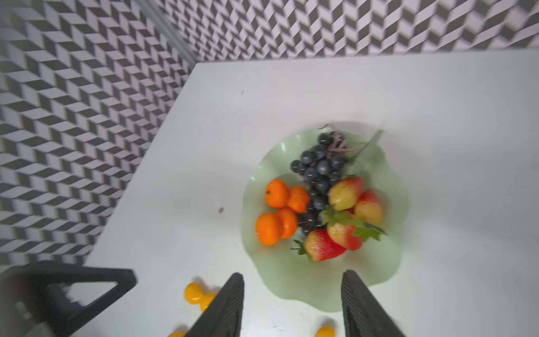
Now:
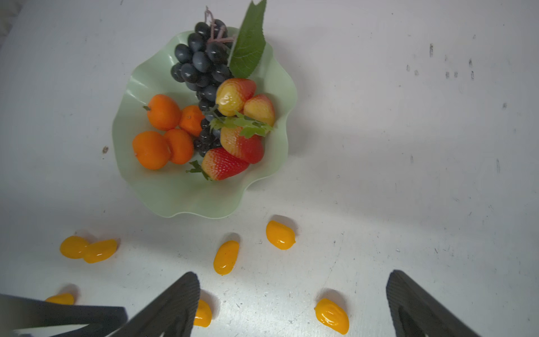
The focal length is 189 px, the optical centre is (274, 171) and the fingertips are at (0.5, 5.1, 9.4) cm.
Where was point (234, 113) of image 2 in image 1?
[346, 209]
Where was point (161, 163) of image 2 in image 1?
[275, 241]
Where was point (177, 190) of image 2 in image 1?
[285, 268]
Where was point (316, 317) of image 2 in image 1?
out of view
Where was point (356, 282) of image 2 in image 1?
out of view
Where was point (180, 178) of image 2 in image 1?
[286, 254]
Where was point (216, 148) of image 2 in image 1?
[319, 231]
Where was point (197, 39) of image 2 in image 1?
[322, 149]
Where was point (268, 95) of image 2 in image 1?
[376, 192]
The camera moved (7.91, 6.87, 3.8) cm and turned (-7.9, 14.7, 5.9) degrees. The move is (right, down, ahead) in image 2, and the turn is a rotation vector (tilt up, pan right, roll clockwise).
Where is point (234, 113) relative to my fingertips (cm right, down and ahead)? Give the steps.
Match in image 1: (346, 209)
Lens distortion: small, but non-square pixels can throw off triangulation
Depth by eye ≈ 21.4 cm
Right of the camera ≈ -4.5 cm
Down from the camera ≈ -6.2 cm
Offset = (right, down, depth) − fingertips = (-4.5, -6.2, 21.4) − (0.5, 5.1, 9.4) = (-5.0, -11.3, 12.0) cm
Between the fingers? no
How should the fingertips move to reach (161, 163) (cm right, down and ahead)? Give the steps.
Match in image 1: (275, 241)
Lens distortion: small
Without the rotation = (275, 241) rotated by (7.9, -14.7, -5.9) degrees = (232, 216)
Shift in x = 232 − 161 = 71 px
Pixels from centre = 232 − 274 = -42 px
Depth = (focal length × move right − pixels from centre × move ahead) ÷ shift = (189 × 7.91 − (-42) × 3.8) ÷ 71 = (1494.99 − (-159.6)) ÷ 71 = 1654.59 ÷ 71 = 23.3 cm
Right of the camera = (x − centre x) × depth ÷ focal length = (161 − 274) × 23.3 ÷ 189 = -13.9 cm
Down from the camera = (y − centre y) × depth ÷ focal length = (163 − 171) × 23.3 ÷ 189 = -1.0 cm
Offset = (right, down, depth) − fingertips = (-13.9, -1.0, 23.3) − (0.5, 5.1, 9.4) = (-14.4, -6.1, 13.9) cm
Between the fingers? no
